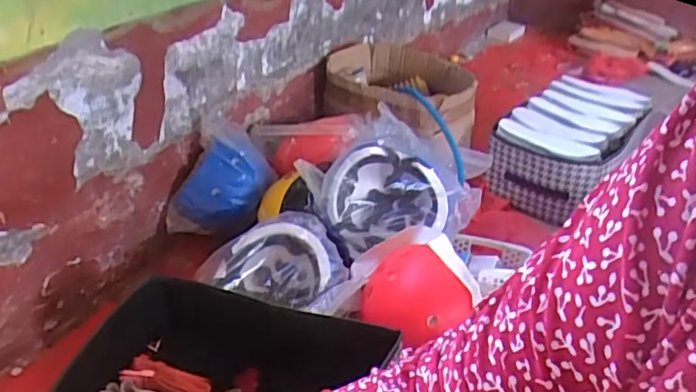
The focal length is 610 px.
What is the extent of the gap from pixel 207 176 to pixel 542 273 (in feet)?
3.341

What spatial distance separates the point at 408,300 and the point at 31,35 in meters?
0.724

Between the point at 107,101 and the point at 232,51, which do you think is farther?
the point at 232,51

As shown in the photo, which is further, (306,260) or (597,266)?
(306,260)

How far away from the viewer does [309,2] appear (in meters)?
1.427

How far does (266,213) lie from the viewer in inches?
48.03

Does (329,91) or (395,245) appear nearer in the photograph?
(395,245)

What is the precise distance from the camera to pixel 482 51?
253.4cm

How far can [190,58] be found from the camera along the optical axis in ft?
3.977

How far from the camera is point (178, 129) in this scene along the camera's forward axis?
124.5cm

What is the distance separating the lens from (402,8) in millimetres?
1854

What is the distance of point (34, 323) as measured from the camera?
107.8 cm

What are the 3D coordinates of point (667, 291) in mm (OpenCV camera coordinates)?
(117, 35, 223)

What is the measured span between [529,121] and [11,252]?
111.8cm

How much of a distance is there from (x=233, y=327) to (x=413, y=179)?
1.436 ft

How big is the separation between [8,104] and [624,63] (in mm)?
2151

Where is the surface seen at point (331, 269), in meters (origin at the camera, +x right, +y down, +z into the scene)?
(-0.029, 0.128, 1.058)

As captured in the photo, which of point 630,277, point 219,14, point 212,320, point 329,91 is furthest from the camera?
point 329,91

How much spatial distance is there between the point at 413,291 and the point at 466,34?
1665 mm

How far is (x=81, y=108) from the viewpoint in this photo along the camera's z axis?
103.6cm

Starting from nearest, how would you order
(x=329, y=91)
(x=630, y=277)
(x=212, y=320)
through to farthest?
(x=630, y=277)
(x=212, y=320)
(x=329, y=91)

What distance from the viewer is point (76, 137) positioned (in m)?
1.038

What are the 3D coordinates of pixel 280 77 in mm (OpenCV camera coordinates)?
(-165, -288, 1474)
